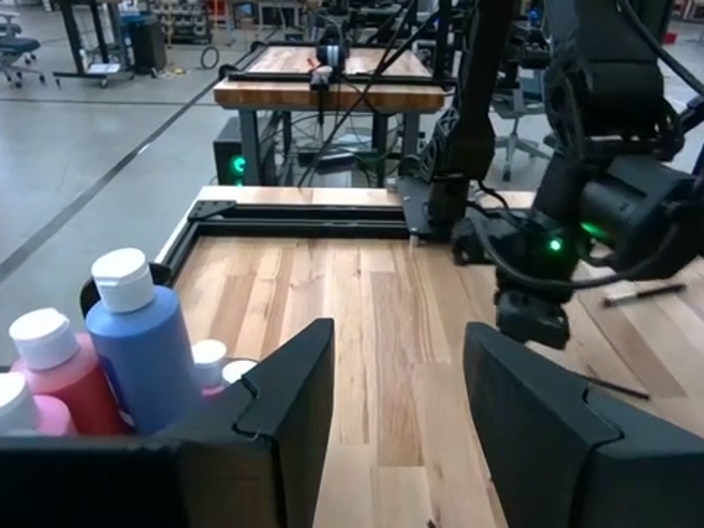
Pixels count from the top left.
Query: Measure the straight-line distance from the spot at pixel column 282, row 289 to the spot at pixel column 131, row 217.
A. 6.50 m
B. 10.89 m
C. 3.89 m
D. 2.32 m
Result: D
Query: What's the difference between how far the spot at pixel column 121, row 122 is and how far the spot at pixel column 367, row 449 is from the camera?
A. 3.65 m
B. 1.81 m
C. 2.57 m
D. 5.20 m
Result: A
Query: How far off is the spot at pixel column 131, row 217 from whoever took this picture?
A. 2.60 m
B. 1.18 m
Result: A
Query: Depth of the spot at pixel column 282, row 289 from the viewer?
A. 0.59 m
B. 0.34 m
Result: A
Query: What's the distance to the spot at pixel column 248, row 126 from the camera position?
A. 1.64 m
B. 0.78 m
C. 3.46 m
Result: A
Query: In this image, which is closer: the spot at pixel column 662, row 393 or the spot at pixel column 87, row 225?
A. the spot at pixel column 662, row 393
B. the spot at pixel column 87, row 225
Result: A
